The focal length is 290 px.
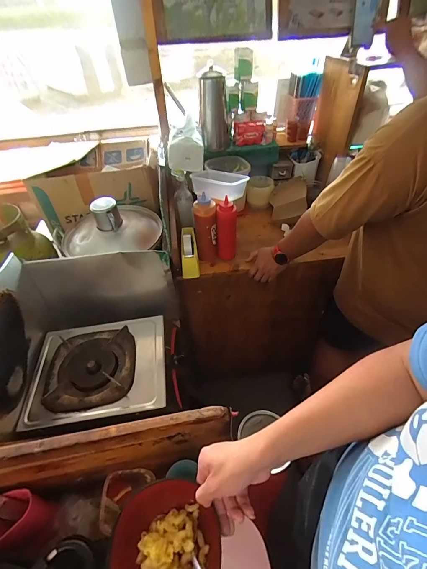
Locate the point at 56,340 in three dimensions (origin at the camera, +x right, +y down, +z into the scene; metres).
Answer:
(-0.429, 0.153, 0.796)

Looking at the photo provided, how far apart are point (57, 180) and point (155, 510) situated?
0.97 m

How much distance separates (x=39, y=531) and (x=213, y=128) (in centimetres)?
127.6

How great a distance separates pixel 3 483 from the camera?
0.49 m

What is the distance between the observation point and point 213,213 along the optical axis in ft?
2.93

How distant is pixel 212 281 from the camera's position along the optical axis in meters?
1.00

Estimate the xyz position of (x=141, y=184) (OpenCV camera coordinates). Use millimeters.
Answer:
(-257, -357, 1035)

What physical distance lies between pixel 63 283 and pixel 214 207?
1.627ft

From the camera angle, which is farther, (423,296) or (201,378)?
(201,378)

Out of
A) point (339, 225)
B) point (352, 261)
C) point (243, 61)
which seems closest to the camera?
point (339, 225)

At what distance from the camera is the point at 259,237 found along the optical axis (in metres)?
1.11

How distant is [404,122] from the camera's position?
49.9cm

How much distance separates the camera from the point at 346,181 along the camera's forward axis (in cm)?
60.9

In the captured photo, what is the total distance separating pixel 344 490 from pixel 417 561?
0.422 feet

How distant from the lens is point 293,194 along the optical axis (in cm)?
116.6

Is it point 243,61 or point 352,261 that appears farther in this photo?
point 243,61

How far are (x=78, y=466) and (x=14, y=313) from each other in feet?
1.35

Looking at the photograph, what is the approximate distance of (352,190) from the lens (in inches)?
23.55

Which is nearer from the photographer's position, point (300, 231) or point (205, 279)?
point (300, 231)

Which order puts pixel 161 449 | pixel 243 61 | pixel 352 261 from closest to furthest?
pixel 161 449 < pixel 352 261 < pixel 243 61

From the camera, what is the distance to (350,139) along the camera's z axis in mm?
1150

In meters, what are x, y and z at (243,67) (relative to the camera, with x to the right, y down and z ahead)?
(0.112, -0.814, 1.091)

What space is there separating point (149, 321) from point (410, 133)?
73.0 centimetres
